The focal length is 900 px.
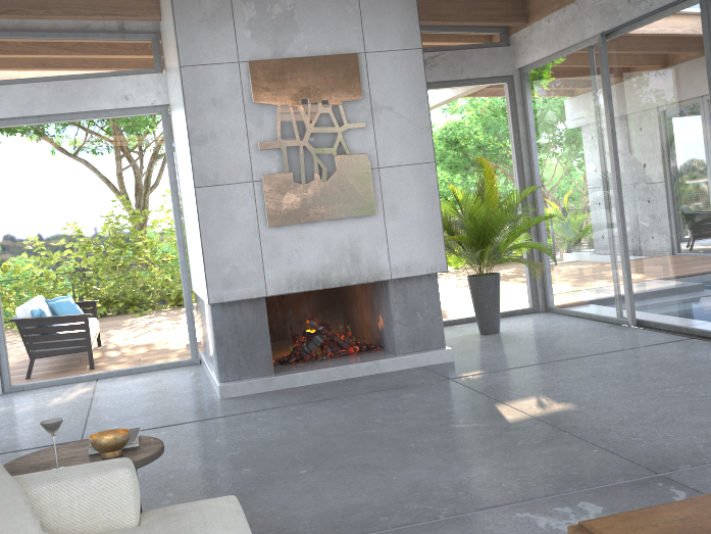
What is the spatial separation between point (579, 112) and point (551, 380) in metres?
3.40

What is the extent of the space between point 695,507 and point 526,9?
299 inches

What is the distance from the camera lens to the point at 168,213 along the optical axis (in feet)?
30.4

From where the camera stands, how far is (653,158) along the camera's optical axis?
7924mm

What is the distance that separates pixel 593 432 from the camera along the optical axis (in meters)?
5.07

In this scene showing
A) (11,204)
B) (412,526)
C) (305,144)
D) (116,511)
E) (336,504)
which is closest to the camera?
(116,511)

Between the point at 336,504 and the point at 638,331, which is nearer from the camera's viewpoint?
the point at 336,504

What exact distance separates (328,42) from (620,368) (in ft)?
11.4

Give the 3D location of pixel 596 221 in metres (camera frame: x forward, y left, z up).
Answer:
(8.87, -2.36, 0.45)

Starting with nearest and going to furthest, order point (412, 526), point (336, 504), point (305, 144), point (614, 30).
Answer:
point (412, 526)
point (336, 504)
point (305, 144)
point (614, 30)

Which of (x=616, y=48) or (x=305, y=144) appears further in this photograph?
(x=616, y=48)

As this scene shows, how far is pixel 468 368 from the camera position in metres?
7.40

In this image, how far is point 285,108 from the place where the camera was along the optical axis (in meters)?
7.33

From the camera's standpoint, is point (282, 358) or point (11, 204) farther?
point (11, 204)

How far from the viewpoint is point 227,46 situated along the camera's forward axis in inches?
285

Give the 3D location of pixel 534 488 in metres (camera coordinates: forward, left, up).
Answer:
(4.25, -0.83, -1.03)

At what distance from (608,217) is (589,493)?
4976mm

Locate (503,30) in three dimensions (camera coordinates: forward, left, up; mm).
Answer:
(10035, -1653, 2645)

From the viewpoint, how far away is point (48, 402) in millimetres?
8098

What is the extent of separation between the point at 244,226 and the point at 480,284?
2.73 metres

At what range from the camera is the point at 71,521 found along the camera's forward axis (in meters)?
3.41

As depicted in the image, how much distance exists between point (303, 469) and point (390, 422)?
998mm

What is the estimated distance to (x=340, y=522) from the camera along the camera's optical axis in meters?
4.10
